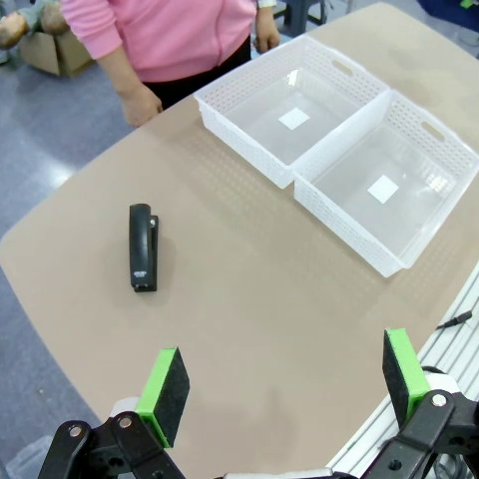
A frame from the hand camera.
**Figure out the length of the black stapler.**
Approximately 119 millimetres.

**How far away does the black stapler sit from the point where this was shot?**
Roughly 479 millimetres from the viewpoint.

